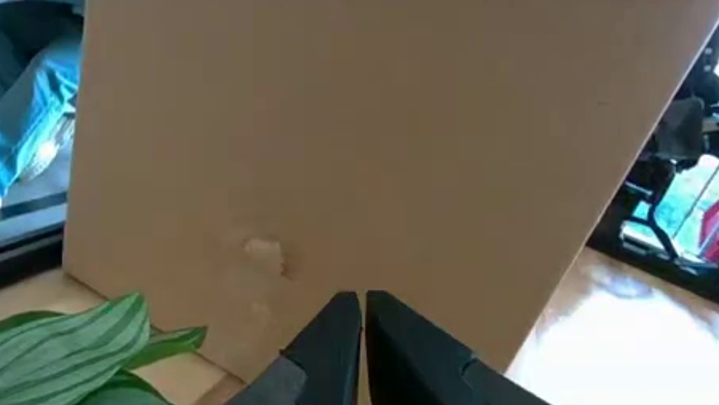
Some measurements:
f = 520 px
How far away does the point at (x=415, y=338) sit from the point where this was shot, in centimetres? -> Depth: 8.1 centimetres.
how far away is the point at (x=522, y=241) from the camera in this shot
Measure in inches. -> The point at (x=522, y=241) sits about 8.4 inches away.
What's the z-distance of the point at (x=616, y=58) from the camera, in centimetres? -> I'd estimate 18.8 centimetres.
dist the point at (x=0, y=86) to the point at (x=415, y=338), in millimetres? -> approx 1505 millimetres
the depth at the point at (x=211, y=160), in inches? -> 9.6 inches, roughly.
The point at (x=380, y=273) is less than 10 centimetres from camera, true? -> No
